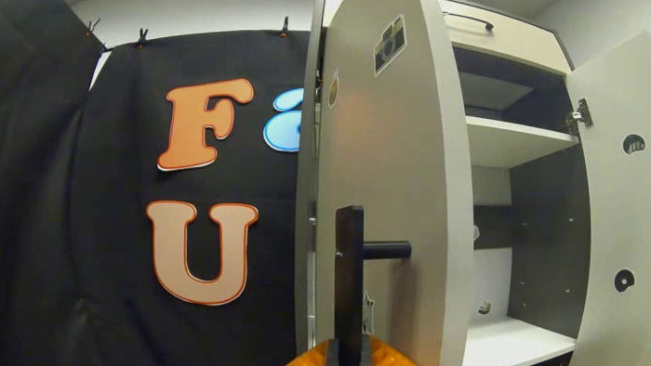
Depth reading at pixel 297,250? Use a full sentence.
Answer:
Measured from the camera, pixel 297,250 is 30.4 cm away.
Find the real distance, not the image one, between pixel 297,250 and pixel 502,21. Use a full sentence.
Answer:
Going straight from pixel 297,250 to pixel 502,21 covers 51.7 cm.
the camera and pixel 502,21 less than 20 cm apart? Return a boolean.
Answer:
False
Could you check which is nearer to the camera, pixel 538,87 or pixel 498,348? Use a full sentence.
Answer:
Comparing pixel 538,87 and pixel 498,348, the smaller distance from the camera belongs to pixel 498,348.
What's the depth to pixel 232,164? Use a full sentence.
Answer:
In camera coordinates, pixel 232,164 has a depth of 72.6 cm.
